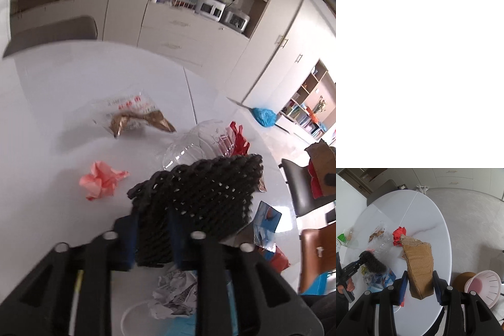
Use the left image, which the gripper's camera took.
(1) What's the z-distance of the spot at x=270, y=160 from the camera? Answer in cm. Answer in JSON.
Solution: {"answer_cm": 30.3}
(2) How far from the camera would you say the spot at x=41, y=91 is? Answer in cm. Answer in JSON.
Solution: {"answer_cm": 20.9}
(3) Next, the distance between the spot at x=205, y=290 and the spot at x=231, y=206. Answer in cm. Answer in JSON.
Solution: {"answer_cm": 9.0}
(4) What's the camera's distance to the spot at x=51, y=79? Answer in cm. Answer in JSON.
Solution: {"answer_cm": 23.4}
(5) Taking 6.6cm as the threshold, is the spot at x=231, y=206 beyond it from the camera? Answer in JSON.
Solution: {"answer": true}
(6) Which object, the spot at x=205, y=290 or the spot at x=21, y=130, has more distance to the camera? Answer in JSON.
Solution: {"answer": "spot at x=21, y=130"}
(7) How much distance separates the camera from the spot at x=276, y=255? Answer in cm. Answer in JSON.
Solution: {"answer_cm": 14.5}
